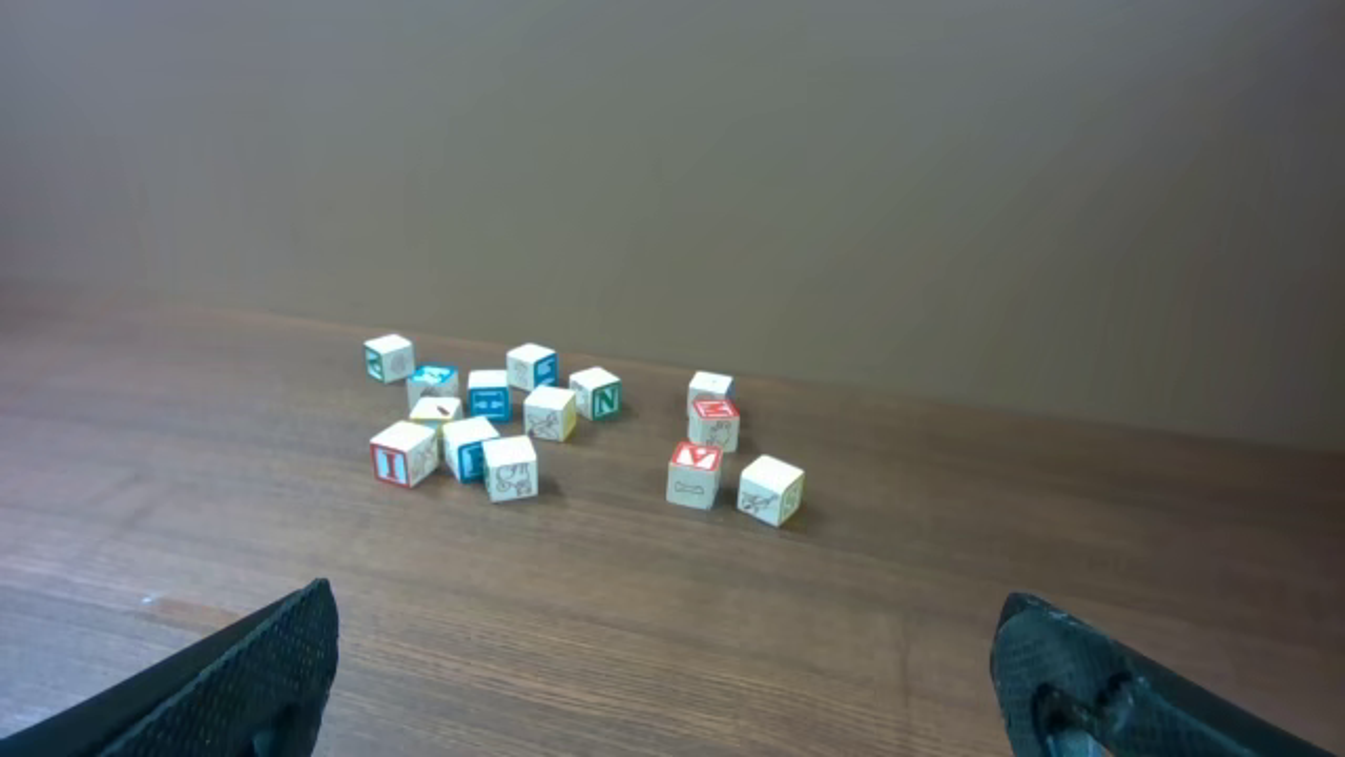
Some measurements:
Poking the blue-marked cube at <488, 381> so it drifts away from the cream cube at <772, 480>: right or left side, as the camera sees it?
Right.
Seen from the camera, which direction should I sweep my arm to get from the blue-marked cube at <488, 381> over to the cream cube at <772, 480>: right or left?
Right.
